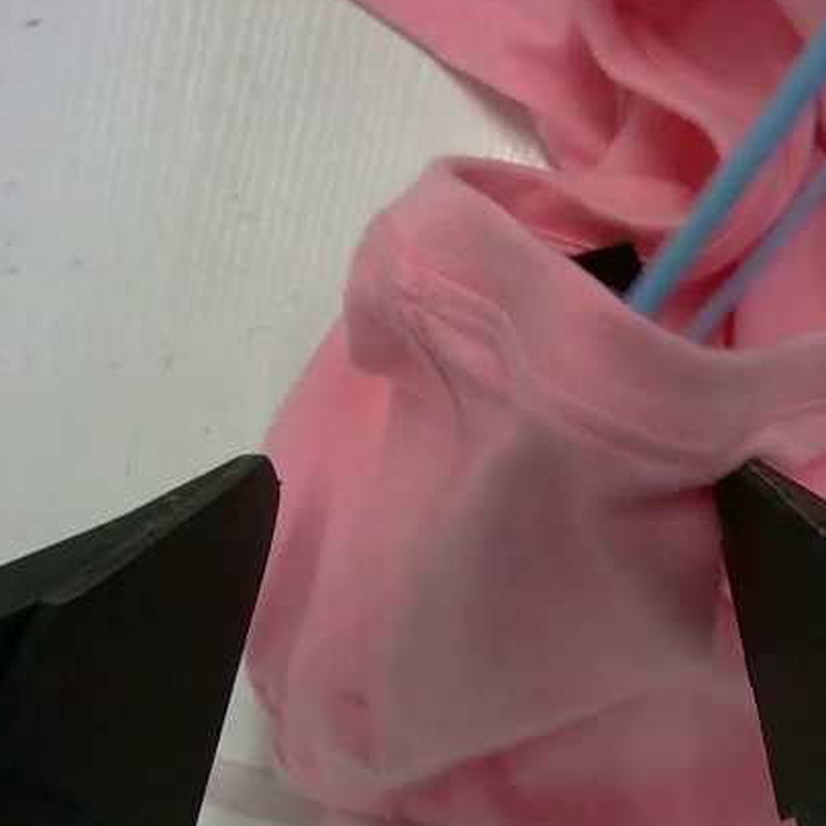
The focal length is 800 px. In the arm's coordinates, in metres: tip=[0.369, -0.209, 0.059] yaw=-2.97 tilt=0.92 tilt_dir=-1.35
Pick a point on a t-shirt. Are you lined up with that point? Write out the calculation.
T-shirt: pixel (537, 561)
Going straight down, the gripper lands at: (490, 475)
Offset right in the picture ≈ 0.010 m
Offset up in the picture ≈ -0.013 m
Picture right, in the arm's axes = (cos(yaw), sin(yaw)) = (cos(-2.97), sin(-2.97)) = (-0.985, -0.171)
Picture up, in the arm's axes = (-sin(yaw), cos(yaw)) = (0.171, -0.985)
Move = offset right · picture right + offset up · picture up = 0.010 · (-0.985, -0.171) + (-0.013) · (0.171, -0.985) = (-0.012, 0.011) m
Goal = tip + move = (0.369, -0.209) + (-0.012, 0.011) = (0.357, -0.198) m
Distance to move = √((-0.012)² + 0.011²) = 0.016 m
Lined up (within 0.02 m)? 0.016 < 0.02, so yes
